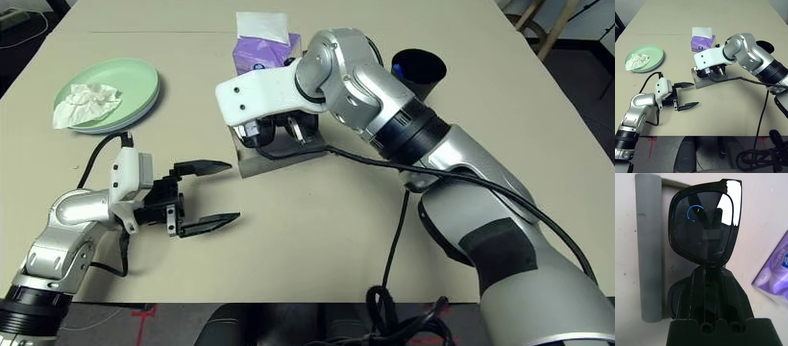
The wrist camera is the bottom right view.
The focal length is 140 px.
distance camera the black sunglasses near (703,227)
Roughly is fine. approximately 4 inches
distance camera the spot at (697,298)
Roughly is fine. approximately 3 inches
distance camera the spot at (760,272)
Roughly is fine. approximately 10 inches
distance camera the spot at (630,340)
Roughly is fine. approximately 7 inches
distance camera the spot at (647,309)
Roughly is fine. approximately 6 inches
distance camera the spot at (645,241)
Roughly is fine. approximately 5 inches
